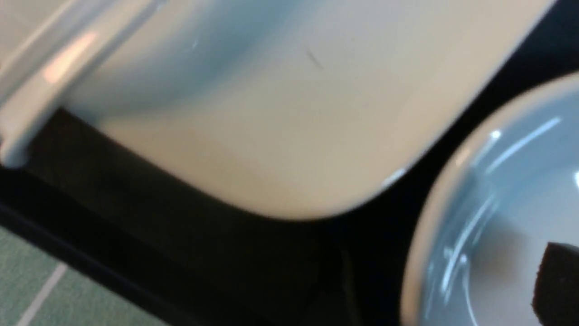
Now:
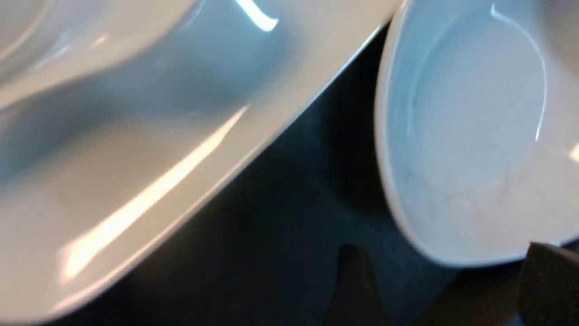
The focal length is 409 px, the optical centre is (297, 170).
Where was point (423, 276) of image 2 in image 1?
out of view
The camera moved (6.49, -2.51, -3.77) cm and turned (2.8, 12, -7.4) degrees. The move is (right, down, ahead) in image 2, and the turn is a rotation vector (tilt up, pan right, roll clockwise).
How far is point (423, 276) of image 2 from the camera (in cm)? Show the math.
In image 1: out of view, so can't triangulate
Depth by eye: about 19.6 cm
